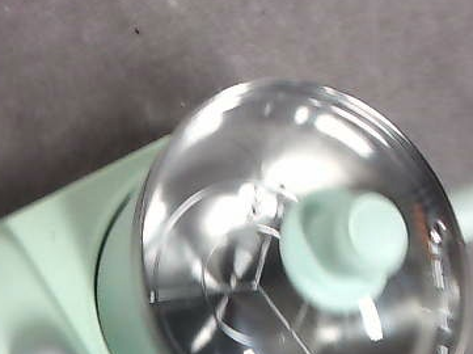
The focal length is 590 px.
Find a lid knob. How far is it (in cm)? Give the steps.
Pixel: (343, 237)
Opposite edges: (281, 250), (406, 250)
Size in pixels = 406 - 281 = 125 px
Real size ~ 4.5 cm
Depth = focal length * real size / size in pixels = 590 * 4.5 / 125 = 21.2 cm
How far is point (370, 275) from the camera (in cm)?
22.0
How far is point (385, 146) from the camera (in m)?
0.276
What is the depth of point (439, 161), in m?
0.475
